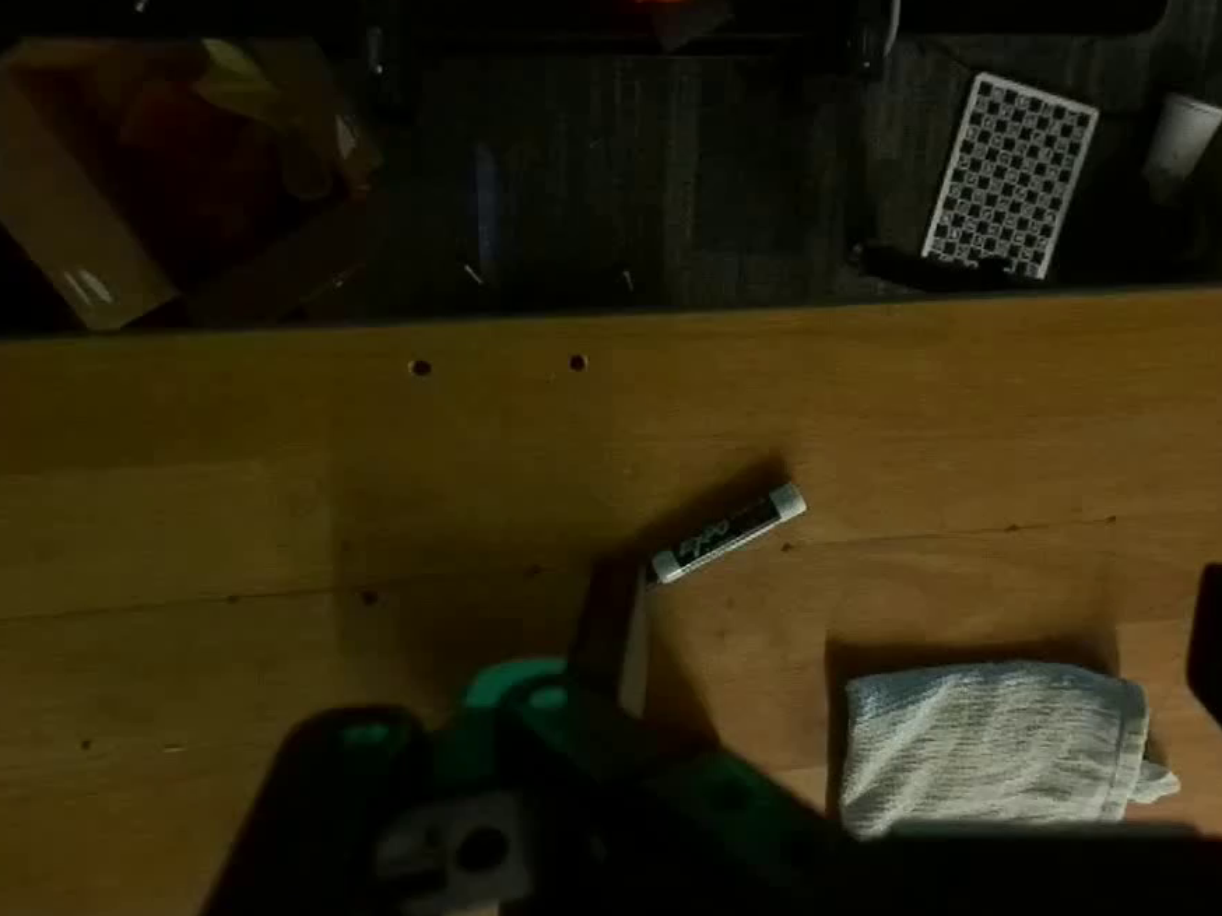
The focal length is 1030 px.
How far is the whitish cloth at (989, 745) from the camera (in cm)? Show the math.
Real size ≈ 19.4 cm
Edges: (847, 755), (1147, 735)
Size in pixels = √((1147 - 847)² + (755 - 735)²) = 301 px
Distance from the camera = focal length · real size / size in pixels = 1030 · 19.4 / 301 = 66.4 cm
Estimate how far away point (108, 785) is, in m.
0.56
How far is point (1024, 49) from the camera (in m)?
1.45
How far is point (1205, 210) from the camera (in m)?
1.58
